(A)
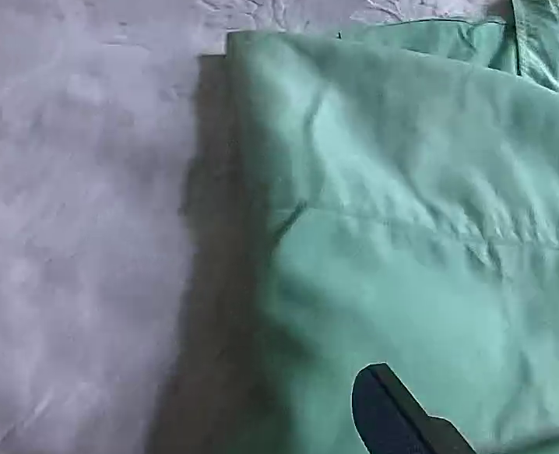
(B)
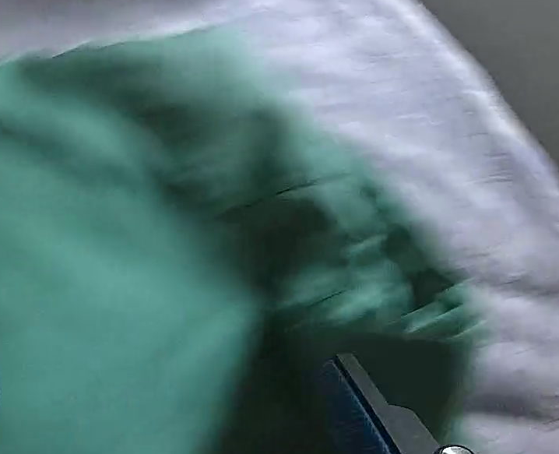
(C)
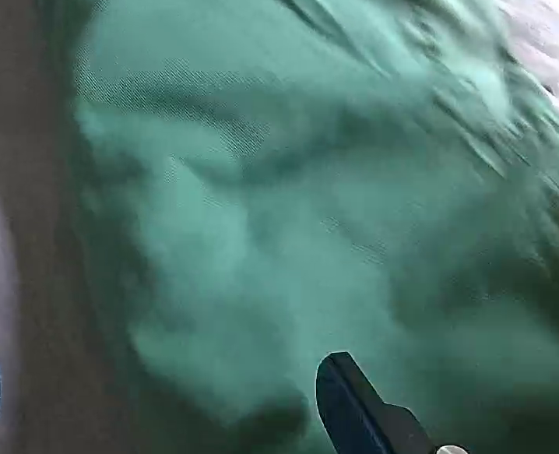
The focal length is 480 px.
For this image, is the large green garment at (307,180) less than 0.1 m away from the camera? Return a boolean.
false

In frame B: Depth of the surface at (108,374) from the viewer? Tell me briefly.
From where the picture was taken, the surface at (108,374) is about 0.186 m away.

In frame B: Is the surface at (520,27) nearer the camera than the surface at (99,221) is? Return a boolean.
false

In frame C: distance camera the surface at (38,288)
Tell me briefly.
The camera is separated from the surface at (38,288) by 0.174 m.

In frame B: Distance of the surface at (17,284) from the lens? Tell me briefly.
From where the picture was taken, the surface at (17,284) is about 0.183 m away.

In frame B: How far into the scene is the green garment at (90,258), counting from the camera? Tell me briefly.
The depth of the green garment at (90,258) is 0.205 m.

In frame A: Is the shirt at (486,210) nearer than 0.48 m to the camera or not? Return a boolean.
true

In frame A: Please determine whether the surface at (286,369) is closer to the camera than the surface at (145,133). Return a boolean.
true

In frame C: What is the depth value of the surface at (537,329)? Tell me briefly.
The surface at (537,329) appears at a camera distance of 0.177 m.

